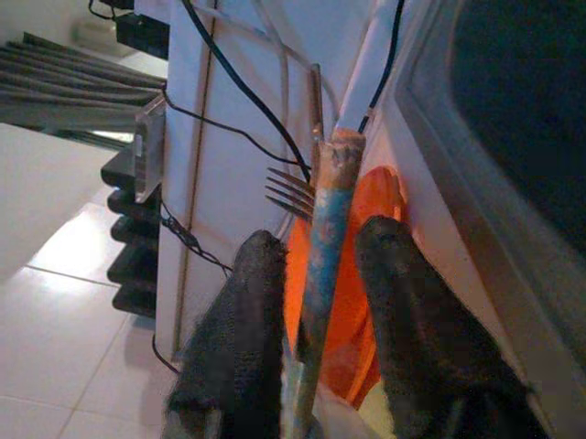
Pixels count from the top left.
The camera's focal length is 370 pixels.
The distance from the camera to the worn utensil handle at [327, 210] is 88 mm.
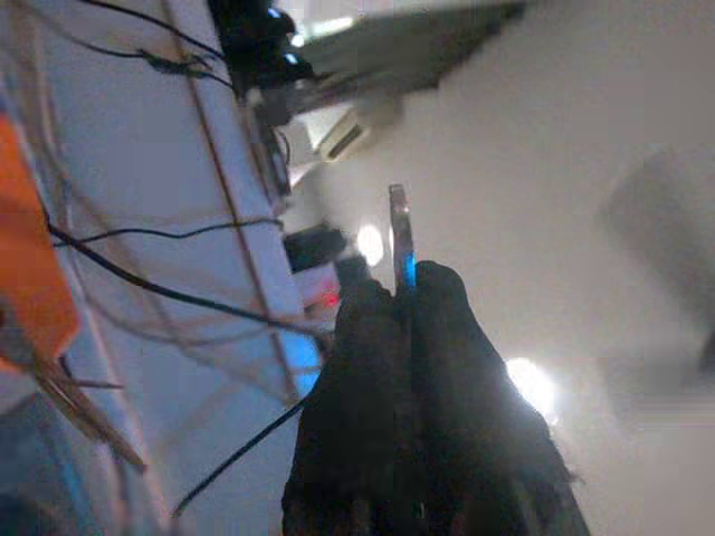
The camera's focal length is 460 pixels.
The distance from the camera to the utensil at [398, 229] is 93 mm.
